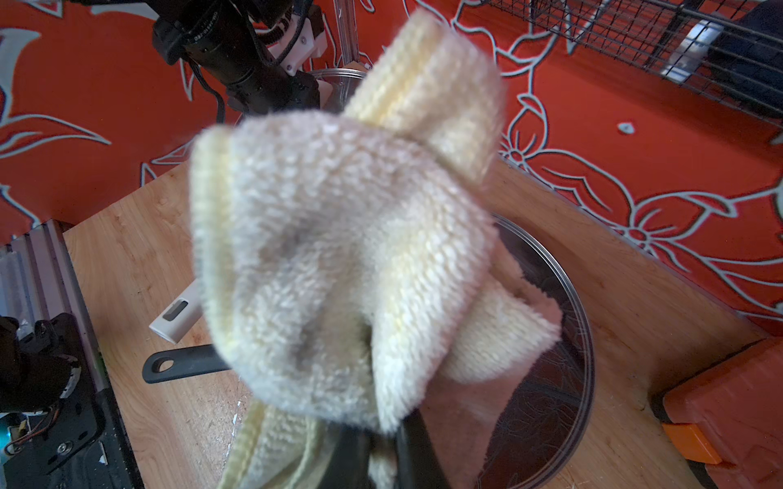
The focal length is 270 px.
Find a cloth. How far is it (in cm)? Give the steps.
Pixel: (346, 247)
Edges: (201, 288), (491, 216)
Size in pixels = √((491 - 201)² + (288 - 216)²) = 299 px
Real size ≈ 6.3 cm
Depth = focal length · real size / size in pixels = 270 · 6.3 / 299 = 5.7 cm
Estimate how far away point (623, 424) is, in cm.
33.8
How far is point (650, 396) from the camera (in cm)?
35.0
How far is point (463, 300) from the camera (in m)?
0.064
